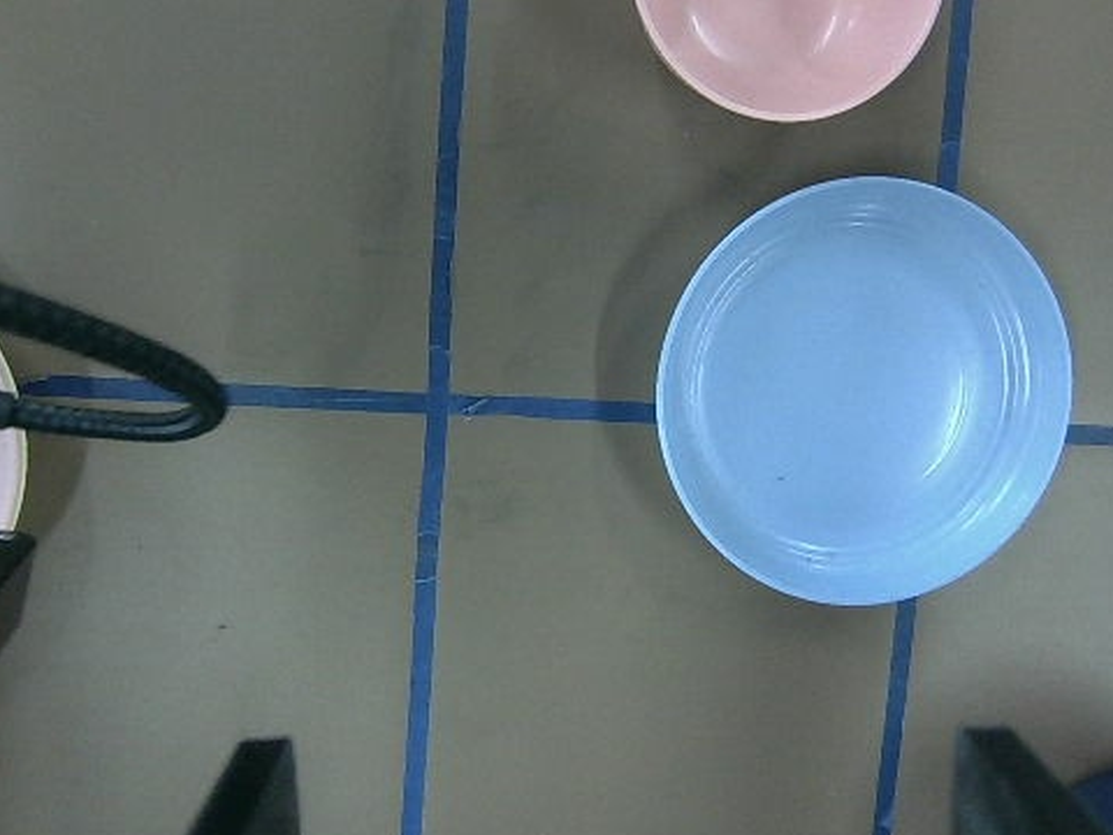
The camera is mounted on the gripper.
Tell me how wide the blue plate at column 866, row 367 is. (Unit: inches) Looks like 7.7 inches.
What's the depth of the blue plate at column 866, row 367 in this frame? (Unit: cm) Approximately 52.1 centimeters.
